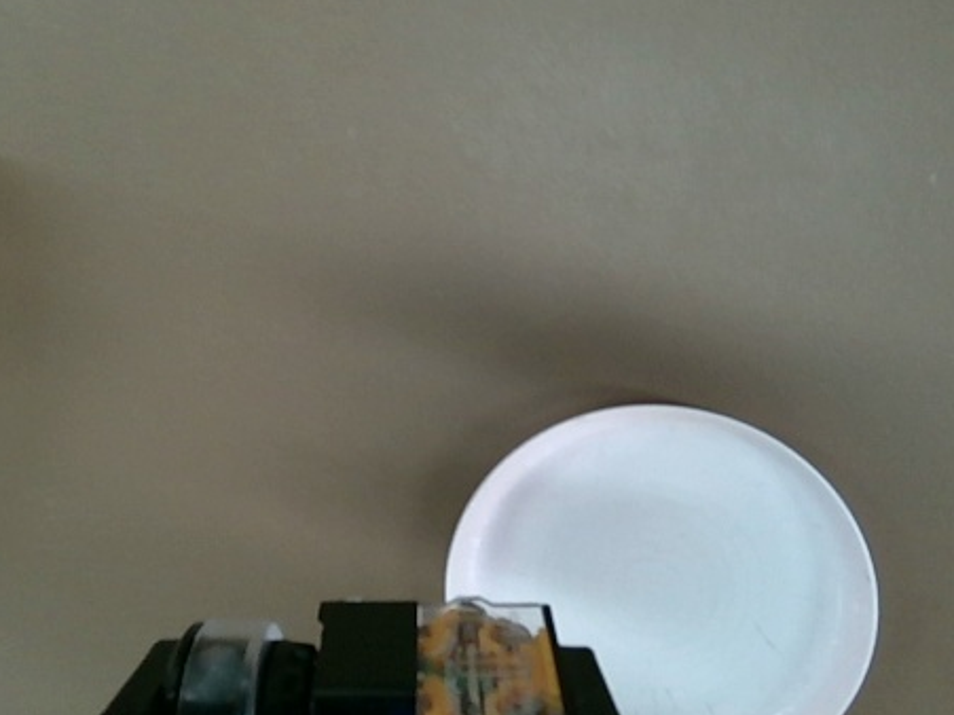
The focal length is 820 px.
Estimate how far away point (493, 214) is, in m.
0.365
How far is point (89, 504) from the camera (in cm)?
44.3
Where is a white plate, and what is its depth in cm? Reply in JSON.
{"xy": [690, 551], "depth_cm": 37.2}
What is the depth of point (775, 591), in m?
0.367
